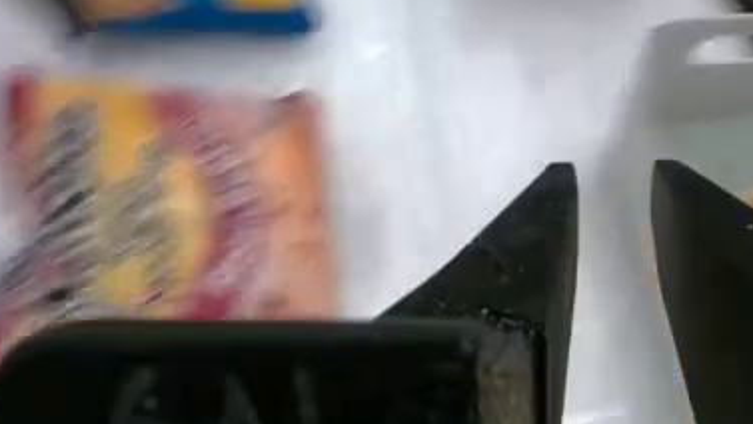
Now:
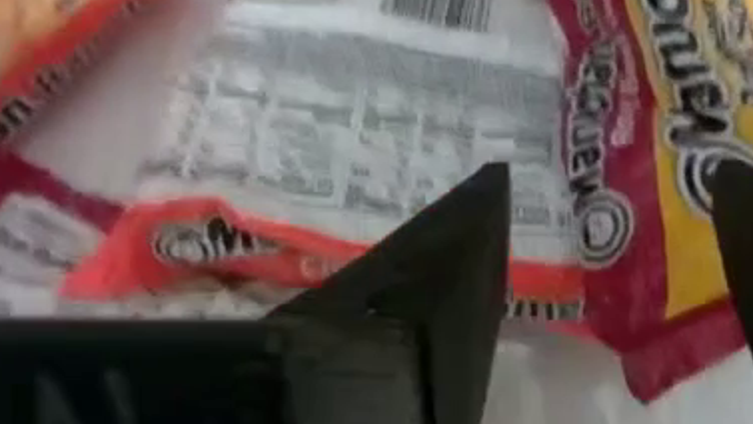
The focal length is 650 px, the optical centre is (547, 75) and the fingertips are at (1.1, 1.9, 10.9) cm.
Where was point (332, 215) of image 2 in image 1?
out of view
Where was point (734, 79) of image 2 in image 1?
[117, 242]
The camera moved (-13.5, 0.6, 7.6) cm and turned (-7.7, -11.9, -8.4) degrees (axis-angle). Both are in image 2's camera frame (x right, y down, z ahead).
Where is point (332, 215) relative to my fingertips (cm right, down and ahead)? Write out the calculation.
In image 1: out of view, so can't triangulate
Estimated depth ≈ 14.8 cm
Right of the camera = (x - centre x) * depth / focal length = (332 - 547) * 14.8 / 650 = -4.9 cm
Down from the camera = (y - centre y) * depth / focal length = (215 - 75) * 14.8 / 650 = 3.2 cm
From the fingertips = (right, down, depth) - fingertips = (-4.9, 3.2, 14.8) - (1.1, 1.9, 10.9) = (-6.0, 1.3, 3.9) cm
Would closing now pinch that exact spot? no
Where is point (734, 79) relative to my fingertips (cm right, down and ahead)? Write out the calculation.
In image 1: (117, 242)
Lens distortion: small
With the camera's turn undone = (117, 242) rotated by (7.7, 11.9, 8.4) degrees = (284, 92)
Disparity in x = 284 - 734 = -450 px
Pixels from centre = 284 - 547 = -263 px
Depth = (focal length * move right - pixels from centre * move ahead) / disparity = (650 * (-13.5) - (-263) * 7.6) / (-450) = (-8775 - (-1998.8)) / (-450) = -6776.2 / (-450) = 15.1 cm
Right of the camera = (x - centre x) * depth / focal length = (734 - 547) * 15.1 / 650 = 4.3 cm
Down from the camera = (y - centre y) * depth / focal length = (79 - 75) * 15.1 / 650 = 0.1 cm
From the fingertips = (right, down, depth) - fingertips = (4.3, 0.1, 15.1) - (1.1, 1.9, 10.9) = (3.2, -1.8, 4.2) cm
Would closing now pinch that exact spot? no
